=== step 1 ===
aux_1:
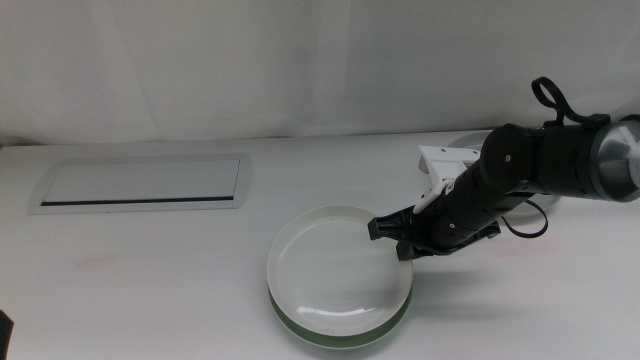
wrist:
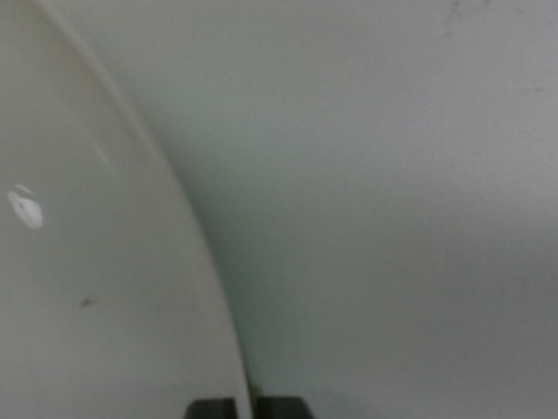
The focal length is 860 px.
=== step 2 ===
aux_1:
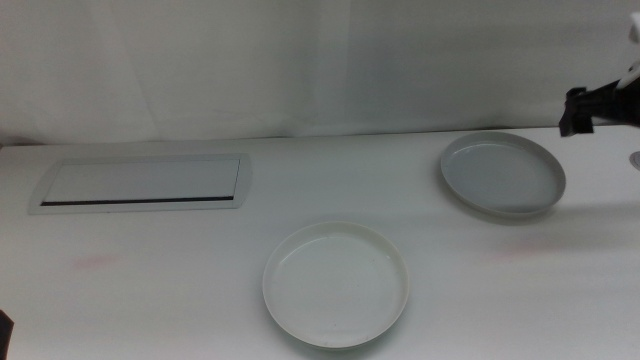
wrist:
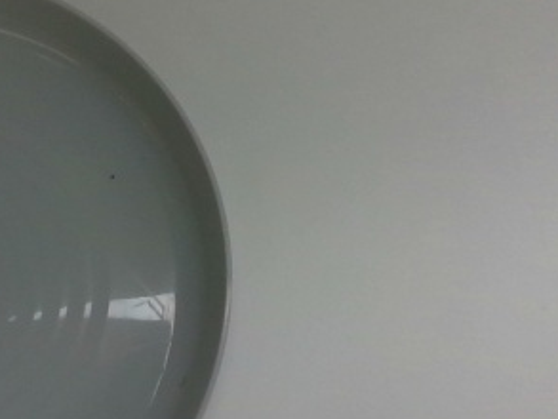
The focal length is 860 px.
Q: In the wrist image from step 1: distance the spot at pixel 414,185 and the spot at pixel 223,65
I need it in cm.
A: 3.7
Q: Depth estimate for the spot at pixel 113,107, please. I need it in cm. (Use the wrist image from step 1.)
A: 14.0
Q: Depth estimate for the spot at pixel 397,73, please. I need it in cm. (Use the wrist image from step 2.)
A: 27.9
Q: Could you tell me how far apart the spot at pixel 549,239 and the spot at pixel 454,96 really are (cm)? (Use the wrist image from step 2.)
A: 5.3
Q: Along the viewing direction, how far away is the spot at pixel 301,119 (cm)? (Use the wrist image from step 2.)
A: 27.2
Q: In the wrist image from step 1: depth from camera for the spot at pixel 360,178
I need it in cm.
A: 13.9
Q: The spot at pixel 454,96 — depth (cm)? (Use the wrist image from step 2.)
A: 27.9
